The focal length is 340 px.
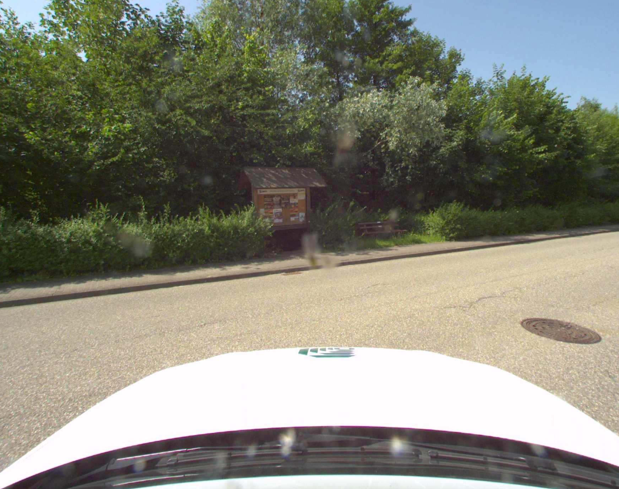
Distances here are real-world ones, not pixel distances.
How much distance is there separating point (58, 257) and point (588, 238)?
19.2 m

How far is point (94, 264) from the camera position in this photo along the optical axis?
7.60m

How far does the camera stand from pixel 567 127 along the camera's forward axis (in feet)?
60.5

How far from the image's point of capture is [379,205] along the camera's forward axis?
56.1 feet

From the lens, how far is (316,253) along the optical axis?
34.5 feet

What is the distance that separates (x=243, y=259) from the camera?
9.37 m

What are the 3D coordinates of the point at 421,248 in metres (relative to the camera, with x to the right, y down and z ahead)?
(3.78, 0.11, 11.56)

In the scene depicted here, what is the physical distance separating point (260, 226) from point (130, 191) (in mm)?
4263

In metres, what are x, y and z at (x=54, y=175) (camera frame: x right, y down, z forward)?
(-6.32, -1.70, 8.66)

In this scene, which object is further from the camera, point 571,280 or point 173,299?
point 571,280

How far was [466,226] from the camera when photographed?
1353 centimetres

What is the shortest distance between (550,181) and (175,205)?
23.0 m

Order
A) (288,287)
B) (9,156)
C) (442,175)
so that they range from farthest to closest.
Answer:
1. (442,175)
2. (9,156)
3. (288,287)

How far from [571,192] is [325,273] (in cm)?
2392

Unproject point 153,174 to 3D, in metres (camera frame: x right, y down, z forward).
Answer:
(-4.71, -2.09, 10.44)

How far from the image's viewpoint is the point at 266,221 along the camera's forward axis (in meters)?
10.2

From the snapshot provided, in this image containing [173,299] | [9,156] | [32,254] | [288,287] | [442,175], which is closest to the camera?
[173,299]

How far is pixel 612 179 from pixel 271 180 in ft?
111

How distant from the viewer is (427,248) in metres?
11.6

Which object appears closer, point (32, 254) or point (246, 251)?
point (32, 254)

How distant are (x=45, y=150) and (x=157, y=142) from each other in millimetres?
3051

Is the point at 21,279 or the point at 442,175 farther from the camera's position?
the point at 442,175

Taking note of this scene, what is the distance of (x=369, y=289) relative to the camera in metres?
6.20
